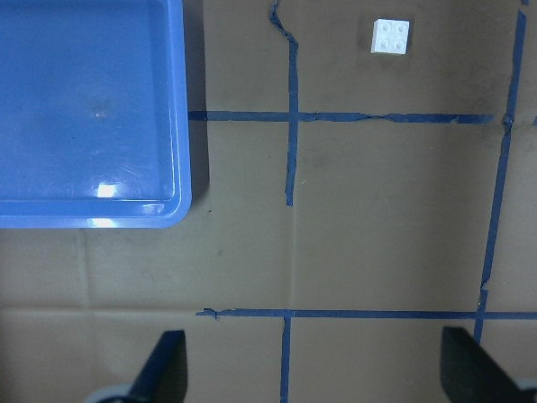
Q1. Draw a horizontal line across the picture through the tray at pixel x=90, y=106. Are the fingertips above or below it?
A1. below

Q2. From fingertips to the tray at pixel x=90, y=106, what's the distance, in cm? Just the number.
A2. 40

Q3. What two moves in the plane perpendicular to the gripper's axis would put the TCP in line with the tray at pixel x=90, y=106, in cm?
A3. left: 22; up: 11

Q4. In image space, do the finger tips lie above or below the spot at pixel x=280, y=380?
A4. above

